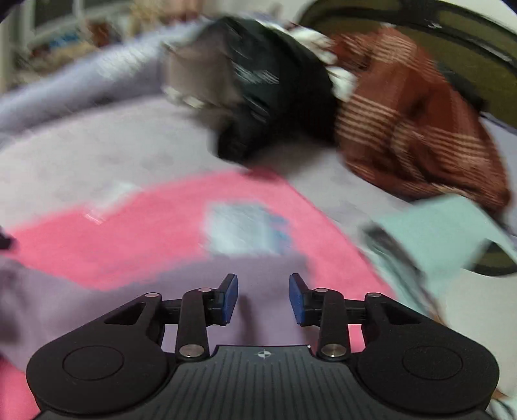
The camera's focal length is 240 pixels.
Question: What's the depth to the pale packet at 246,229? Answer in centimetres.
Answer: Approximately 26.5 cm.

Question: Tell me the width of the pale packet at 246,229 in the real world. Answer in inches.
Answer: That'd be about 3.6 in.

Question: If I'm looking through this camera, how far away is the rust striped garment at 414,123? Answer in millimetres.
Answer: That's 332 mm.

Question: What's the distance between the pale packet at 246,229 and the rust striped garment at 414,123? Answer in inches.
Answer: Roughly 13.2 in in a straight line.

